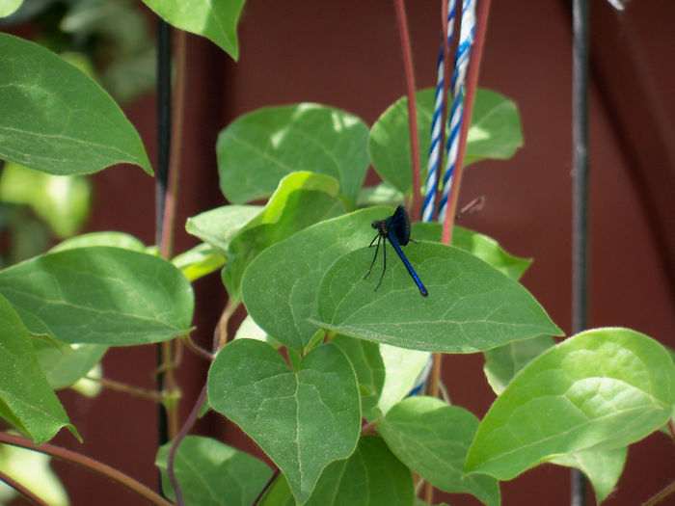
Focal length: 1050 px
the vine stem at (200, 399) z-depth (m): 0.400
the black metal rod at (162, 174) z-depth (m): 0.511
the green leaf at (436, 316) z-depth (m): 0.352
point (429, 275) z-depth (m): 0.363
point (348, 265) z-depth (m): 0.365
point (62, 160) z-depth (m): 0.359
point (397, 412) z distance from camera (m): 0.404
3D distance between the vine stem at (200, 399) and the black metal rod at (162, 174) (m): 0.149
